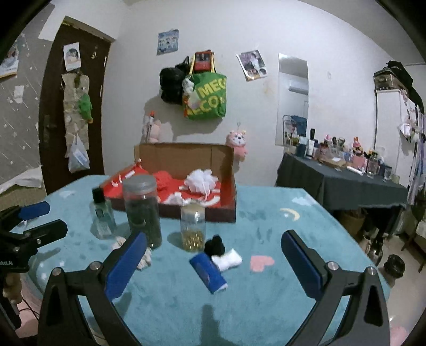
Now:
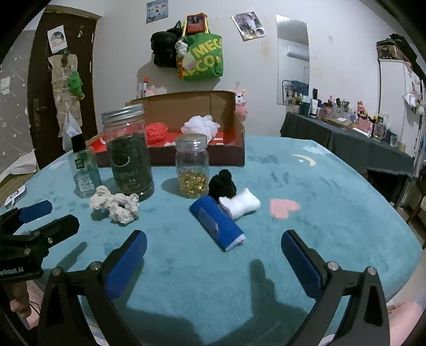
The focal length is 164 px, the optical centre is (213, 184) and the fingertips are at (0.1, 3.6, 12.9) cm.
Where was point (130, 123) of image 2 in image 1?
[146, 193]
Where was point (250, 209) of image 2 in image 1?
[234, 264]
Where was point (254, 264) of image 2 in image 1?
[232, 304]
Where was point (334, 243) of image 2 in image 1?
[297, 292]
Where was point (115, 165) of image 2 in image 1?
[133, 224]
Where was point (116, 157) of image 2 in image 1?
[134, 218]
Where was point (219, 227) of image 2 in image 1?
[209, 277]
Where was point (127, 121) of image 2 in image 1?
[144, 193]
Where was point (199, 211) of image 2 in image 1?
[196, 264]
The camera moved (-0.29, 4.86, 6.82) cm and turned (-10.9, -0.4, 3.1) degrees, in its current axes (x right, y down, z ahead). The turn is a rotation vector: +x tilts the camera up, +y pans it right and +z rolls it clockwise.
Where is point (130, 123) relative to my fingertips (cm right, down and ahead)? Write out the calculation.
In image 1: (146, 193)
Lens distortion: too large to triangulate
Estimated depth ≈ 16.0 cm
Right of the camera ≈ -9.5 cm
Down from the camera ≈ -7.0 cm
Offset = (right, down, depth) − fingertips = (-9.5, -7.0, 16.0) − (0.1, 3.6, 12.9) = (-9.6, -10.6, 3.1) cm
Between the fingers? no
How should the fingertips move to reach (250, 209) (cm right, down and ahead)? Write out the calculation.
In image 1: (234, 264)
Lens distortion: too large to triangulate
Estimated depth ≈ 18.0 cm
Right of the camera = (x − centre x) × depth ÷ focal length = (250 − 213) × 18.0 ÷ 164 = 4.1 cm
Down from the camera = (y − centre y) × depth ÷ focal length = (209 − 184) × 18.0 ÷ 164 = 2.7 cm
Offset = (right, down, depth) − fingertips = (4.1, 2.7, 18.0) − (0.1, 3.6, 12.9) = (4.0, -0.9, 5.1) cm
Between the fingers? no
